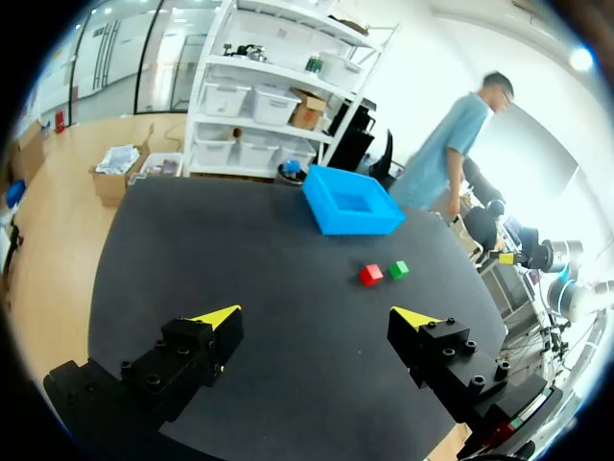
The depth of the spot at [316, 360] is 10 inches.
The distance between the lens and the spot at [261, 148] is 54 inches.
Straight-line distance, the spot at [398, 143] to the spot at [261, 148]: 72 inches.
The spot at [290, 204] lies at roughly 18 inches from the camera.
The spot at [409, 323] has a depth from the camera of 3 inches.
